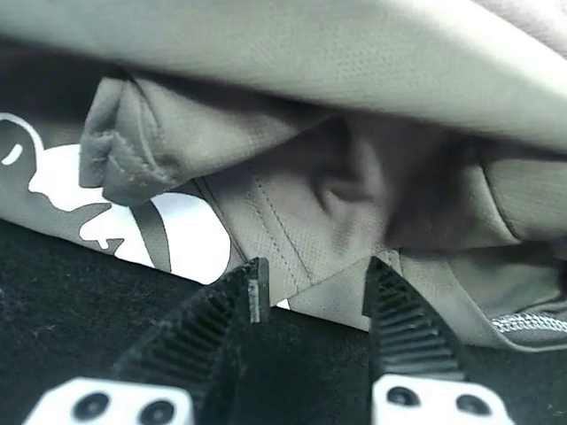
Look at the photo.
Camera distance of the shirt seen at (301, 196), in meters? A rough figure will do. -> 0.15
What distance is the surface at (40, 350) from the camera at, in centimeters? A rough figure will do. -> 17
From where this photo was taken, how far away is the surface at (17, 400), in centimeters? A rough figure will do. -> 17
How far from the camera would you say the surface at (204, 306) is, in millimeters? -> 108
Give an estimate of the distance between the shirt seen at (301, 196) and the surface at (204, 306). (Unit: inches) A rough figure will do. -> 2
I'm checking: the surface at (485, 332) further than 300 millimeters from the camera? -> No
